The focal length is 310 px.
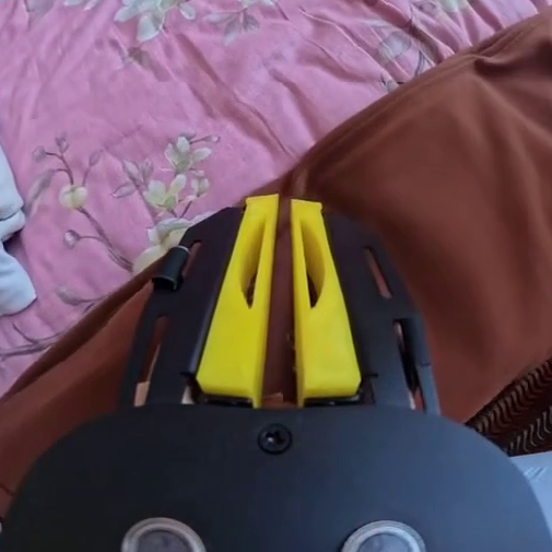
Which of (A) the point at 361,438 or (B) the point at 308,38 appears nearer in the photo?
(A) the point at 361,438

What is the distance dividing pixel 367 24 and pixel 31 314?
51.7cm

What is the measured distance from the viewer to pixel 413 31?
265 millimetres

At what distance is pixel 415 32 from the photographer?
0.871 ft

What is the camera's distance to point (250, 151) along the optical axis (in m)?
0.279

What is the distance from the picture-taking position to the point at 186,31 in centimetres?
28.8

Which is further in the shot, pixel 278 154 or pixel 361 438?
pixel 278 154

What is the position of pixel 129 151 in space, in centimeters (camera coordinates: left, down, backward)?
(15.5, -12.2, -28.2)

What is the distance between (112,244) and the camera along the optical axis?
277 mm

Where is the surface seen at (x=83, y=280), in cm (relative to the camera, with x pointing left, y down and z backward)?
(19.2, 1.3, -28.1)

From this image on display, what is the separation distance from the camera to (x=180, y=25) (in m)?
0.288

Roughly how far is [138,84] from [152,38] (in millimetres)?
73

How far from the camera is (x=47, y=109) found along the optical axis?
288mm

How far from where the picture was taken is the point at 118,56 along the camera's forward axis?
0.290 meters

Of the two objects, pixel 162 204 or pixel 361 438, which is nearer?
pixel 361 438

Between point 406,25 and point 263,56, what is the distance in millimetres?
184

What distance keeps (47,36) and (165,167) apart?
1.082 feet

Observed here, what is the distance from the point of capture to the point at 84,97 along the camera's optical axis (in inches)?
11.29

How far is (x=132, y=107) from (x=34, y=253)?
198 mm

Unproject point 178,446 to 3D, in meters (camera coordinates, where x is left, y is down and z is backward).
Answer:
(0.019, 0.034, -0.055)

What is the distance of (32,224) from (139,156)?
0.515 feet
